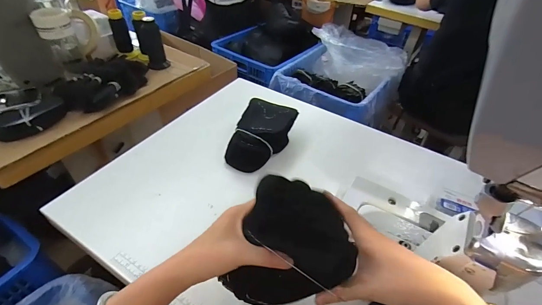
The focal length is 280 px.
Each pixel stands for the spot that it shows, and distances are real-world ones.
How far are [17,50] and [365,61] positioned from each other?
1.287 metres

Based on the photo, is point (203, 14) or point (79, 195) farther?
point (203, 14)

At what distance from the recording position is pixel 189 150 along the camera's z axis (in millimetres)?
558

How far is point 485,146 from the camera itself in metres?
0.195

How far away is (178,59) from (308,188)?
65.5cm

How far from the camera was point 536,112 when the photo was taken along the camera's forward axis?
156 mm

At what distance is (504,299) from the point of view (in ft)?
1.226

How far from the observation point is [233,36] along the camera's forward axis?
4.686ft

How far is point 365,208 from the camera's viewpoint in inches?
18.45

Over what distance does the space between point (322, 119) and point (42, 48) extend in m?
0.702

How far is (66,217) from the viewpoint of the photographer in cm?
43.6

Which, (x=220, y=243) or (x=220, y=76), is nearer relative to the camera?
(x=220, y=243)

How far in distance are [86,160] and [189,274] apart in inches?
24.40

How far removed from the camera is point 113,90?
0.625 metres

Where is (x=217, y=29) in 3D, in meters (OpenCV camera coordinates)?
(-0.296, -0.674, 1.546)

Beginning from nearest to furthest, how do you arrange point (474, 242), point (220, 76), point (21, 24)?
point (474, 242)
point (21, 24)
point (220, 76)

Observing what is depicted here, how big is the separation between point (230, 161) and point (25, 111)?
414mm

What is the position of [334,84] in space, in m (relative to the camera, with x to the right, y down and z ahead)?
(0.273, -0.292, 1.205)

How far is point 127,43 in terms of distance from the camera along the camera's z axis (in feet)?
2.630

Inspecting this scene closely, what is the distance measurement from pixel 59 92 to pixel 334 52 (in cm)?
112.3

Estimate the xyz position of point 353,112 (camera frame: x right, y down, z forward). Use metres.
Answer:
(0.313, -0.152, 1.070)

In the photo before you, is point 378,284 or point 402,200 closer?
point 378,284

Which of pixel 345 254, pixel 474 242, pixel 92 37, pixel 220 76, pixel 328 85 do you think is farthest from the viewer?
pixel 328 85
